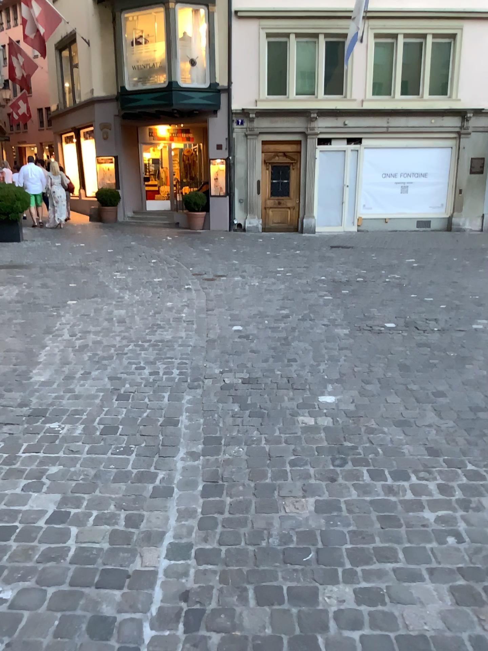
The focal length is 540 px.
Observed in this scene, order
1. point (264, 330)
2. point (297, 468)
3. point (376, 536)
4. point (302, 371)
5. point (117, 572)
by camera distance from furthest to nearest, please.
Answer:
point (264, 330)
point (302, 371)
point (297, 468)
point (376, 536)
point (117, 572)

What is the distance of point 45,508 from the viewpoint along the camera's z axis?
7.08 ft

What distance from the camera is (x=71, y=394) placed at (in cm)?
330

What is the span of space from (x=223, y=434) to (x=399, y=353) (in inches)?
71.3

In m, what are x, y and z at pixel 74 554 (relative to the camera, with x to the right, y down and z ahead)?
(-0.60, 0.83, 1.90)

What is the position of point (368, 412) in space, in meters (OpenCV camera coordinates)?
(0.71, 0.53, 3.04)

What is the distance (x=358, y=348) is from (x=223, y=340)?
3.54 feet

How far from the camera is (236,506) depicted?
7.19 ft

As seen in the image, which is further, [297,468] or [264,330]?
[264,330]

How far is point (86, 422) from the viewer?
293cm

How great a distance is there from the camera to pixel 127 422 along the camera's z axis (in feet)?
9.67

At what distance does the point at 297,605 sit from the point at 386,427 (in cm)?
135

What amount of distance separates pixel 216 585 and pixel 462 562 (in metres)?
0.83

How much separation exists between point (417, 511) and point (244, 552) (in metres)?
0.71

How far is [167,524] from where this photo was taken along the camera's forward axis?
2080mm

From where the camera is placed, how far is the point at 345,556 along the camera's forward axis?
6.13ft

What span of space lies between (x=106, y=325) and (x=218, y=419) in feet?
6.94

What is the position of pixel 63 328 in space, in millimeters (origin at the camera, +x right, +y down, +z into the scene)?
(-1548, 84, 4656)

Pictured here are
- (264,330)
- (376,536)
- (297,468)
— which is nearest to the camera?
(376,536)

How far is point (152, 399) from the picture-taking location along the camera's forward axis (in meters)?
3.26

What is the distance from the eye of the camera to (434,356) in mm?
3986

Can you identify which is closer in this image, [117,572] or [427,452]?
[117,572]

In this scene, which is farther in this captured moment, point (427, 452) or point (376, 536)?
point (427, 452)
